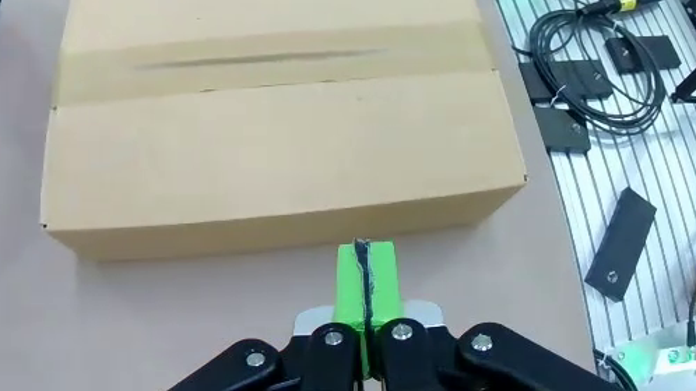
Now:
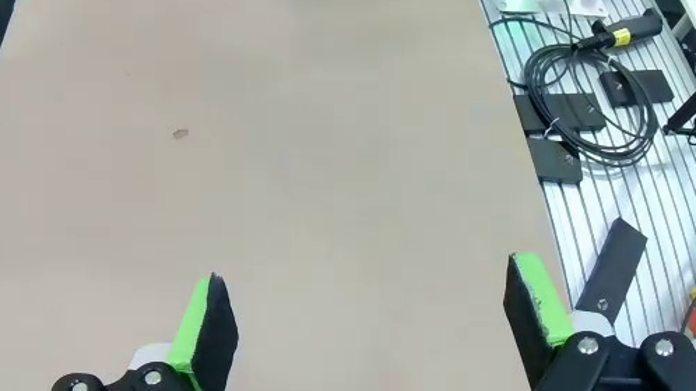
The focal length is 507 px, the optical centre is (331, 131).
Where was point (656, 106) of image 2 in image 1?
[663, 73]
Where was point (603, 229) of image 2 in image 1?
[611, 200]
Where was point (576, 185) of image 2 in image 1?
[584, 154]
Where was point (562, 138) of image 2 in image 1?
[569, 107]
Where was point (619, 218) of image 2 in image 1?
[628, 188]
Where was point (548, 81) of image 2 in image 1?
[554, 48]
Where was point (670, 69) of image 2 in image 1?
[676, 34]
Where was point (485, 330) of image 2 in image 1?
[495, 308]
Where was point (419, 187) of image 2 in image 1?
[425, 162]
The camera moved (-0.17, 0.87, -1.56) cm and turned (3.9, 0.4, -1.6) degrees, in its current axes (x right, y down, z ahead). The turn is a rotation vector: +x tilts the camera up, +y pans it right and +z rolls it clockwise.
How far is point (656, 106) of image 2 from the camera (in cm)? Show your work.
Same point in image 1: (663, 73)
Lens distortion: too large to triangulate
Depth ≈ 74.0 cm
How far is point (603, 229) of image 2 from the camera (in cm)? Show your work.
Same point in image 1: (611, 200)
Lens distortion: too large to triangulate
Depth ≈ 62.8 cm
